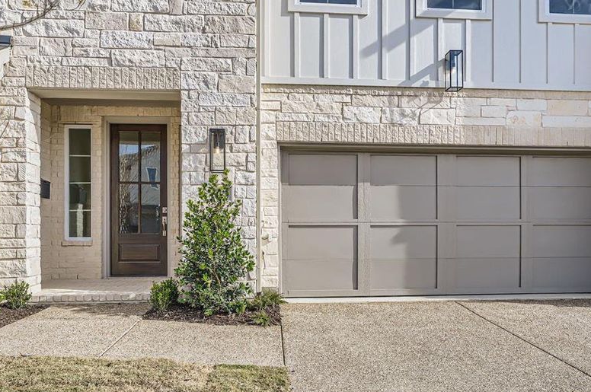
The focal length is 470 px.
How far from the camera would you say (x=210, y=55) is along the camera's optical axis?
5485 mm

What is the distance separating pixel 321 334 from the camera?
4.55 meters

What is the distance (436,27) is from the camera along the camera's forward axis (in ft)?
19.9

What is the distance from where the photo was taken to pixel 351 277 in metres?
6.16

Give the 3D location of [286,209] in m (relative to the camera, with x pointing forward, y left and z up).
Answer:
(6.06, 0.11, -0.18)

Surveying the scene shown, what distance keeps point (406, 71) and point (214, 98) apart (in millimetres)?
2482

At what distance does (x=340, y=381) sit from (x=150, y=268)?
15.3 feet

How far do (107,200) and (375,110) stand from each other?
13.8ft

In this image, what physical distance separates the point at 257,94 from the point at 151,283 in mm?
3012

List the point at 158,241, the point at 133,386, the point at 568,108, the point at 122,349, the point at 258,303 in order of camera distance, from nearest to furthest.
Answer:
the point at 133,386 → the point at 122,349 → the point at 258,303 → the point at 568,108 → the point at 158,241

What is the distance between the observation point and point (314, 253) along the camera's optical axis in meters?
6.11

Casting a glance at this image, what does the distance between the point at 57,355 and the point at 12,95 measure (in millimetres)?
3200

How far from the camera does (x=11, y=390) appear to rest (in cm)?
303

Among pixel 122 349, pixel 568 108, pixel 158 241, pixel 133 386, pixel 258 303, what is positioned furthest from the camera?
pixel 158 241

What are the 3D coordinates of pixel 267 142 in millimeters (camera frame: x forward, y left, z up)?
(5902, 348, 668)

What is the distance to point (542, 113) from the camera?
243 inches

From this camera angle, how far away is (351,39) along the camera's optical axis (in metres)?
5.98

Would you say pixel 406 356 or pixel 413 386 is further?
pixel 406 356

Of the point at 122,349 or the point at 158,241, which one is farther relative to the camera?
the point at 158,241

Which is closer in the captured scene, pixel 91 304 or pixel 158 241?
pixel 91 304

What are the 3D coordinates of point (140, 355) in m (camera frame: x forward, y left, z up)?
(3.77, 1.23, -1.27)

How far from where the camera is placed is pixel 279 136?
5889mm

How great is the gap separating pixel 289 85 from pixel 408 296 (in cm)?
315
